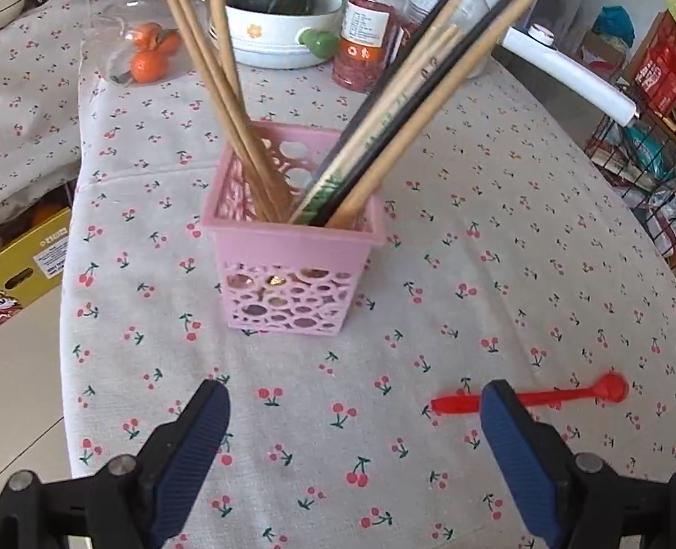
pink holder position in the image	(290, 242)
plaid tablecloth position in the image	not visible
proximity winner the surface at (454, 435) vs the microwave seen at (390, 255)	not in this picture
